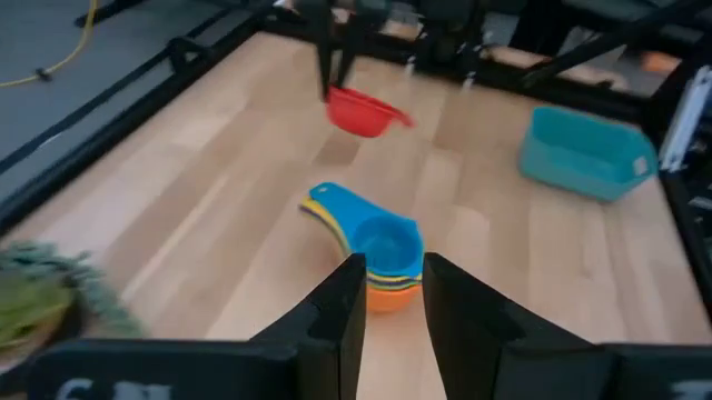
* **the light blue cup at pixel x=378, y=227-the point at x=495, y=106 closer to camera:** The light blue cup at pixel x=378, y=227.
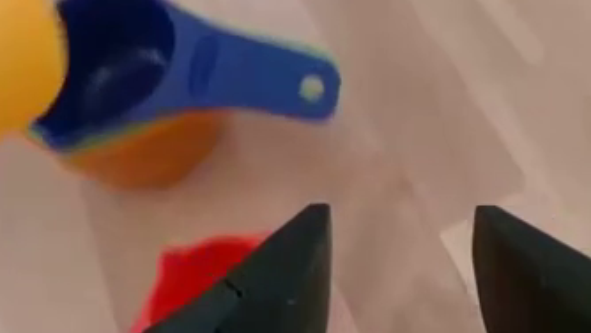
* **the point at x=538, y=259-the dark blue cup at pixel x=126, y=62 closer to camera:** The point at x=538, y=259.
